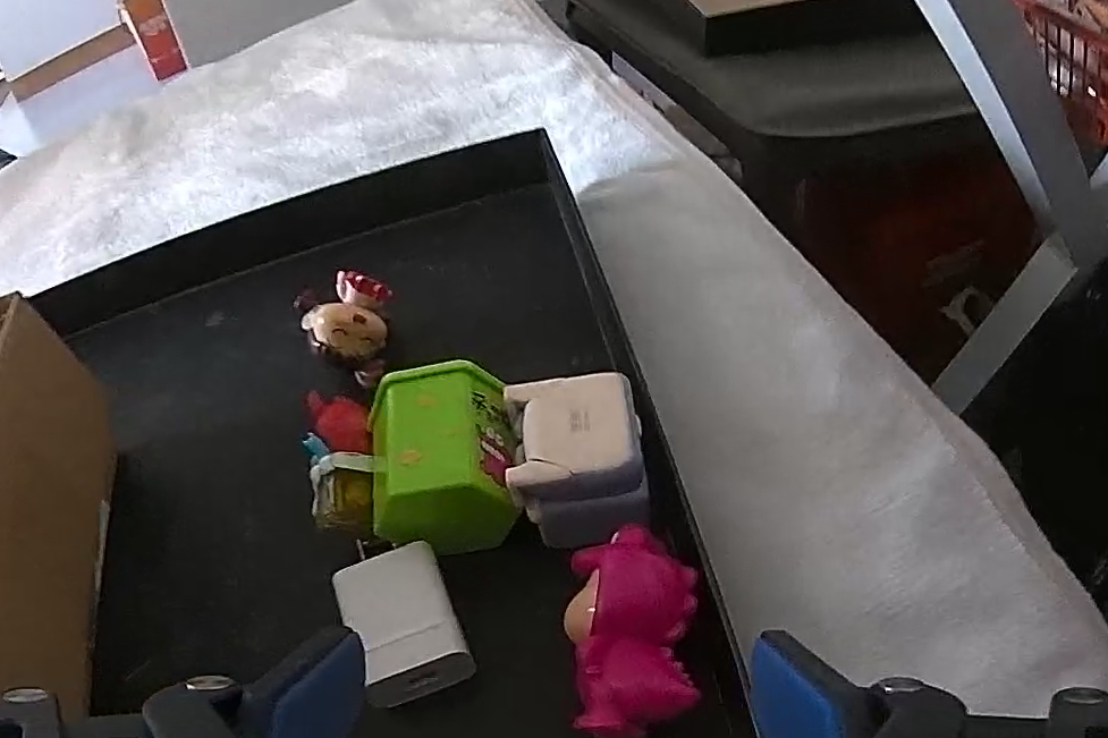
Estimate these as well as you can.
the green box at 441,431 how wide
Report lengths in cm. It's about 4.3 centimetres across.
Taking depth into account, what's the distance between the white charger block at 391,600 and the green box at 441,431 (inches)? 2.2 inches
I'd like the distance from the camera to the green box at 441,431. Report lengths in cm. Roughly 26.2 centimetres.
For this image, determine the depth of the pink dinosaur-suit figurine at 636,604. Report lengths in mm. About 230 millimetres.
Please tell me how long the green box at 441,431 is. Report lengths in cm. About 6.2 centimetres, I think.
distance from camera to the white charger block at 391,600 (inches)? The white charger block at 391,600 sits about 10.0 inches away.
